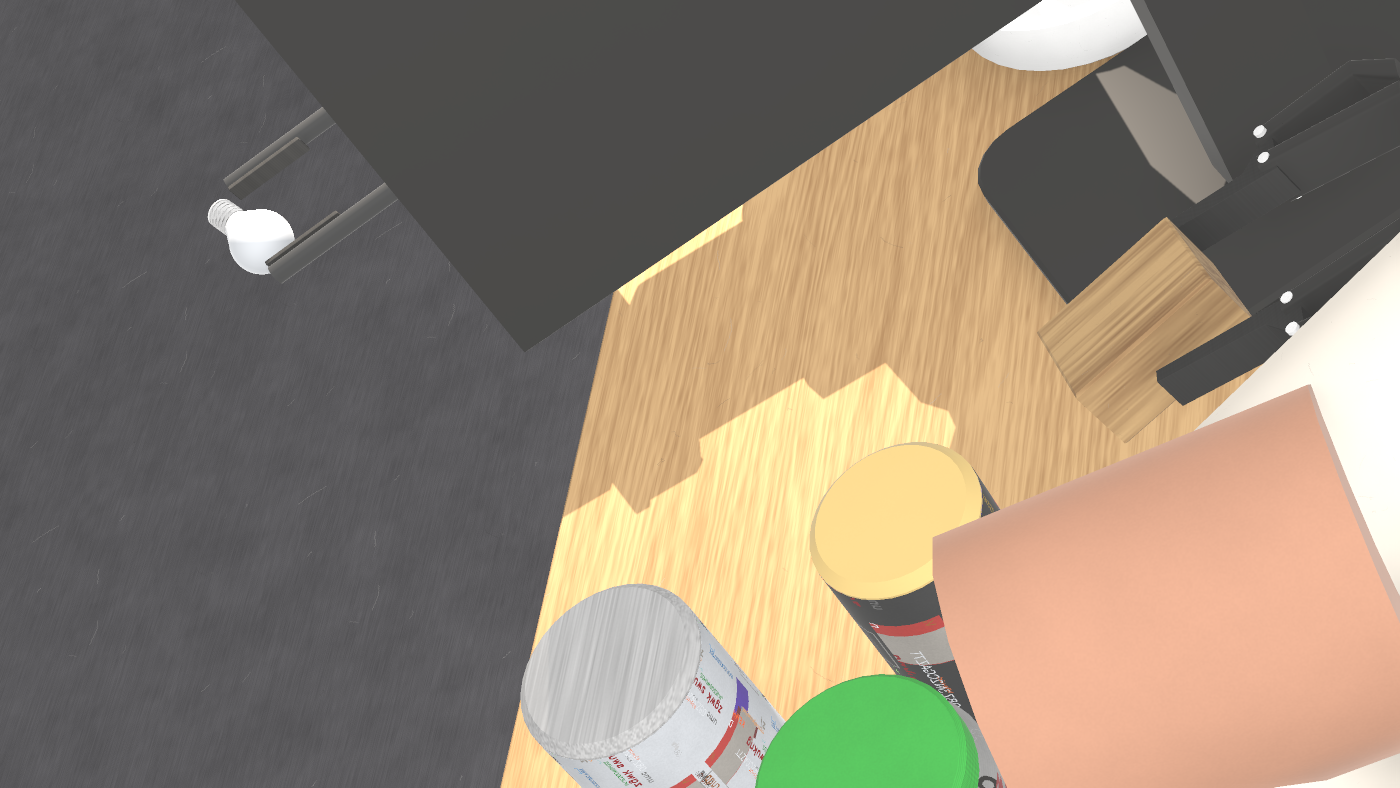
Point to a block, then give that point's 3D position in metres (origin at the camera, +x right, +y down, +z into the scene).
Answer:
(1139,327), at (0.152, -0.023, 0.987)

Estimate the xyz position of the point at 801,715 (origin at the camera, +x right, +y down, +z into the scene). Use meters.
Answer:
(0.034, 0.109, 0.968)

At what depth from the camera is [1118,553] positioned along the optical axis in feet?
2.336

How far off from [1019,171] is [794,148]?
0.549ft

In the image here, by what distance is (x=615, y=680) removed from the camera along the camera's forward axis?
1.036 meters

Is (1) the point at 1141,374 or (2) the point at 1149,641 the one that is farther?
(1) the point at 1141,374

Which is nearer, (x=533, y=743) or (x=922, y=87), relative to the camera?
(x=533, y=743)

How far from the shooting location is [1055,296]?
1202 mm

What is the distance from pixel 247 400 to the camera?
111.04 inches

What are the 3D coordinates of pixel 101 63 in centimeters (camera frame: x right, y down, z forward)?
(-68.9, -38.1, 329.5)

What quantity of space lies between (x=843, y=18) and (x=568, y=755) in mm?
294

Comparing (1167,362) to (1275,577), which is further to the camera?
(1167,362)

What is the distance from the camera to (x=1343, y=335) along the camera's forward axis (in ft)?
2.467

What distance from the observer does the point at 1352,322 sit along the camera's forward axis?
75.4 cm

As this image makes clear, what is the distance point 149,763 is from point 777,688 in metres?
1.546

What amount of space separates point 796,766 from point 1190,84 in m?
0.339

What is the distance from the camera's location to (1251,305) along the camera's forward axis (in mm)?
1138

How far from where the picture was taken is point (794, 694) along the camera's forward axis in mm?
1139

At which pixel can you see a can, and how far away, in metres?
[644, 697], 1.025 metres
